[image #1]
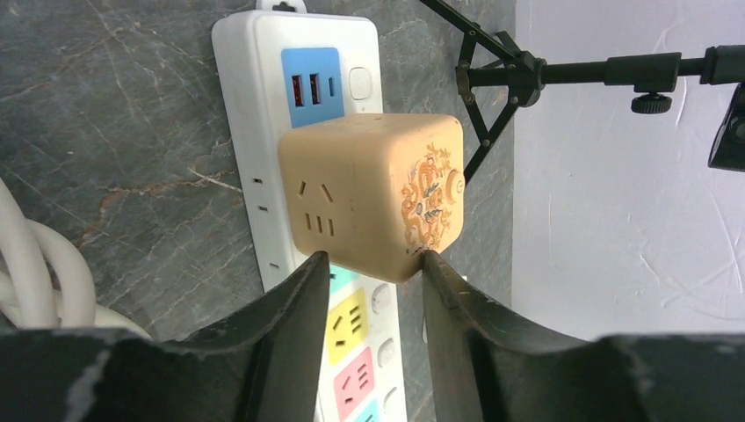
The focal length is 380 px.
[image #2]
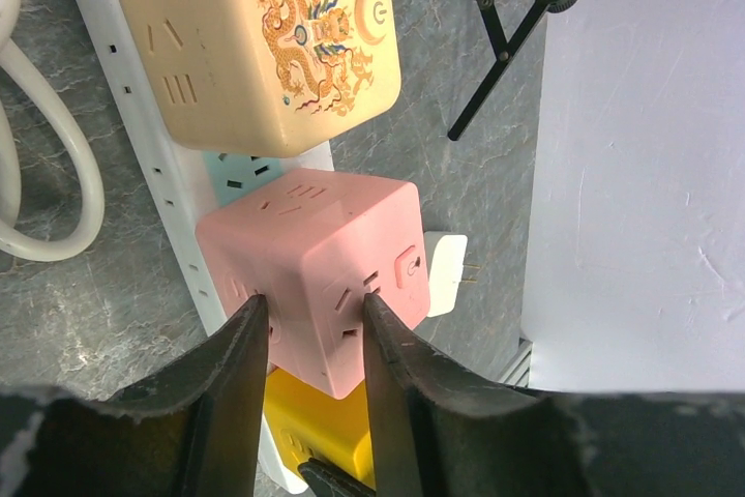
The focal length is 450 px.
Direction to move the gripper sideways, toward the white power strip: left.
